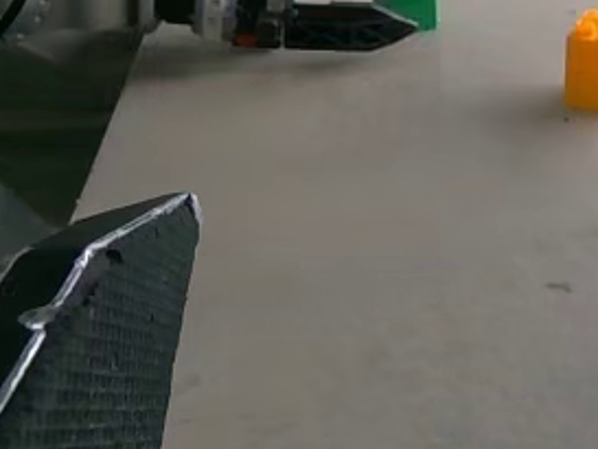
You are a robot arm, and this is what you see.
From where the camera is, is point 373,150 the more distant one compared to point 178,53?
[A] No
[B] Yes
A
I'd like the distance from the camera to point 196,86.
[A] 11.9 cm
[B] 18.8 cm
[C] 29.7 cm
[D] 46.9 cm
D
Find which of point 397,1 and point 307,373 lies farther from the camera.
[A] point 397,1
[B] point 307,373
A
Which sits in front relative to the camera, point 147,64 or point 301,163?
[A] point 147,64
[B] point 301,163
B
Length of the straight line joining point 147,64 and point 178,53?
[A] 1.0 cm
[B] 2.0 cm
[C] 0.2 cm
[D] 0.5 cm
B
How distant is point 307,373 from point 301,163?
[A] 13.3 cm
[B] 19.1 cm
A
